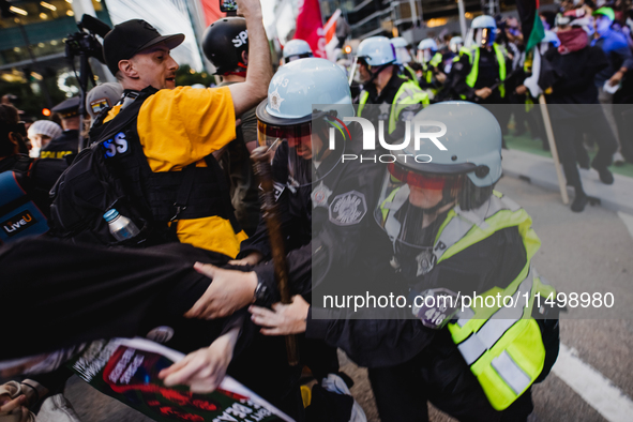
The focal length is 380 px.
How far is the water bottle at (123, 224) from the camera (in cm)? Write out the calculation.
Edges: (107, 211), (131, 238)
Physical size ≈ 16.5 cm
Size in the image = sqrt((131 - 107)^2 + (238 - 211)^2) = 36 px
Distance = focal length * physical size / size in the image = 380 * 16.5 / 36 = 174.2 cm
